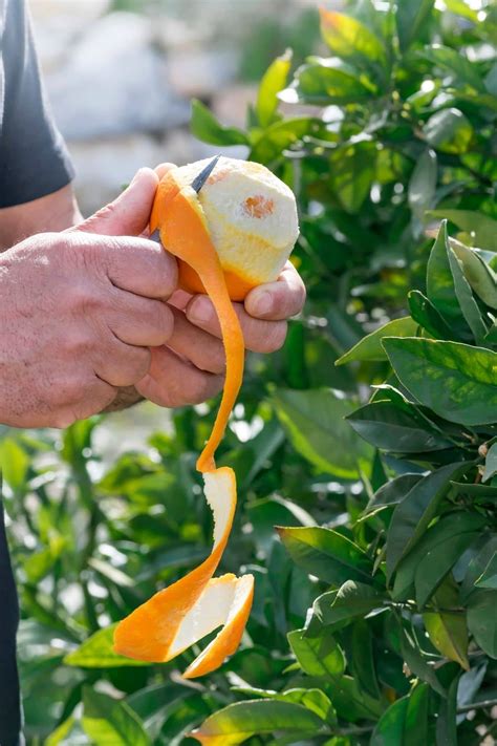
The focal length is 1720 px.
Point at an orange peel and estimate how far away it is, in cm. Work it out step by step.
Pixel: (223, 284)
Opposite edges: (190, 675), (223, 158)
Span in the image = sqrt((223 - 190)^2 + (675 - 158)^2) = 518 px
Actual span: about 28.2 cm
Distance = focal length * actual span / span in the image = 1720 * 28.2 / 518 = 93.6 cm
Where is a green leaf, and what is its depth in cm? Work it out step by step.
Pixel: (416, 513)
Opposite edges: (387, 574), (449, 464)
Span in the image = sqrt((449 - 387)^2 + (574 - 464)^2) = 126 px
Actual span: about 6.7 cm
Distance = focal length * actual span / span in the image = 1720 * 6.7 / 126 = 91.5 cm
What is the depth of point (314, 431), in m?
1.166
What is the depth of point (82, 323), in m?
0.959
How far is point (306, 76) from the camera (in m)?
1.162
